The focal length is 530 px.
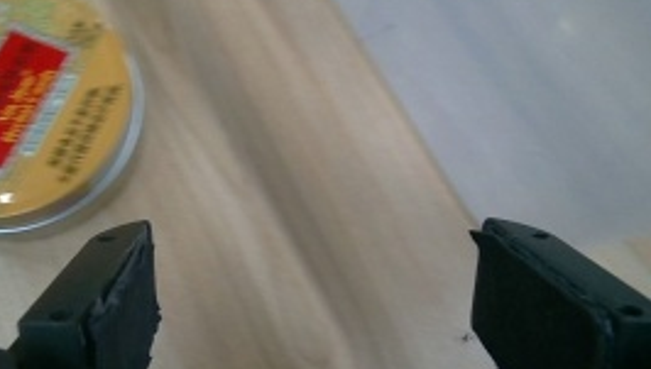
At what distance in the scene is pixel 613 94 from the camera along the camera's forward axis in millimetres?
190

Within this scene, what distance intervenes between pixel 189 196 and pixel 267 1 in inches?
2.83

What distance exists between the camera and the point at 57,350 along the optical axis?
61 mm

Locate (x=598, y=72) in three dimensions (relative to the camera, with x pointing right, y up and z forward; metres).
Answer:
(0.091, 0.037, 0.191)

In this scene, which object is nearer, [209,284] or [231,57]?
[209,284]

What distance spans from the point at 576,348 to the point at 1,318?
13.6 cm

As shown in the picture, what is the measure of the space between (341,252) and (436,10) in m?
0.091

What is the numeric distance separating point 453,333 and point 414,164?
5.2 cm

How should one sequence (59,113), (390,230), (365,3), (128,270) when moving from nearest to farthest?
(128,270) < (59,113) < (390,230) < (365,3)

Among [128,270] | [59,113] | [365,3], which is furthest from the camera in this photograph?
[365,3]

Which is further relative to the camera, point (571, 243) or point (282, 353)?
point (571, 243)

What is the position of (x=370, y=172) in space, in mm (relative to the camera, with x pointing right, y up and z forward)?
(13, 4, 166)

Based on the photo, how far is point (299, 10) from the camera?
0.180m

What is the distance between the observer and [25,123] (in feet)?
0.418

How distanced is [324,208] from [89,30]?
82 millimetres

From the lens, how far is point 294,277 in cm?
15.1

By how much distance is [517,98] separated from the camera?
0.602ft

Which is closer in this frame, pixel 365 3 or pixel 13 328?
pixel 13 328

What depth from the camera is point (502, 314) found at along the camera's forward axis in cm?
9.0

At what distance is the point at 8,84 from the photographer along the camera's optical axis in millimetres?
130

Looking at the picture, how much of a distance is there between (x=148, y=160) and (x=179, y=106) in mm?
20

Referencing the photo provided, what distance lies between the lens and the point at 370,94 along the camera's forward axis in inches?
6.85

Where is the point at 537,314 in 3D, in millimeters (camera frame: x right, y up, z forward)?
(31, -19, 81)
